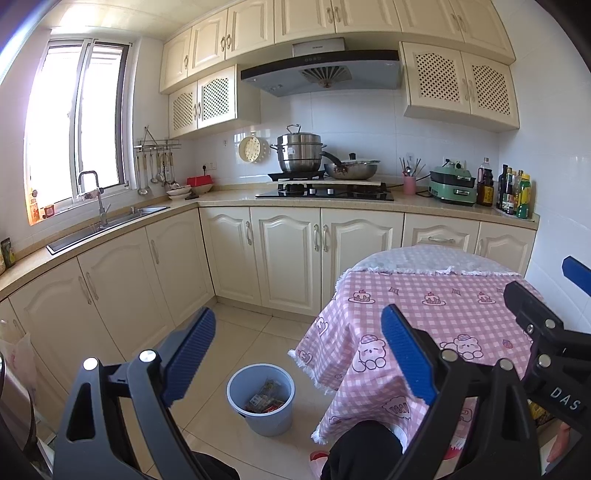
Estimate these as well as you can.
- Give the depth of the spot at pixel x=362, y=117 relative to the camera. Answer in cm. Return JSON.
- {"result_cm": 135.5}
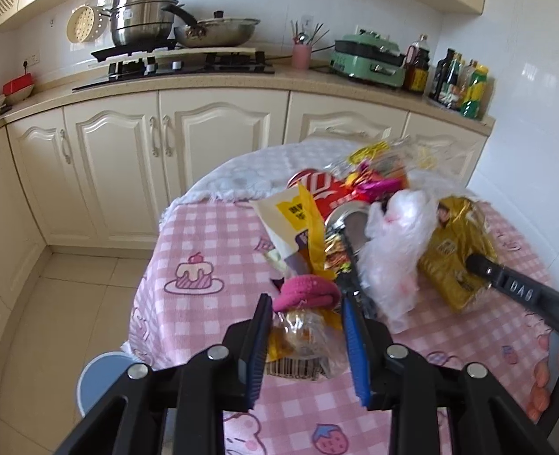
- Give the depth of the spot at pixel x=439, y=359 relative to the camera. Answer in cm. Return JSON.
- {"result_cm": 18.3}
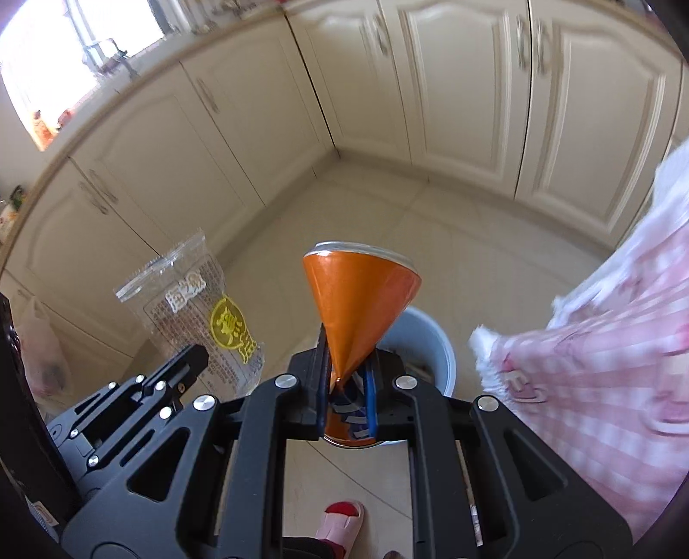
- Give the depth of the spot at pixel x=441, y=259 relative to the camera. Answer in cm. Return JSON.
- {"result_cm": 79.0}
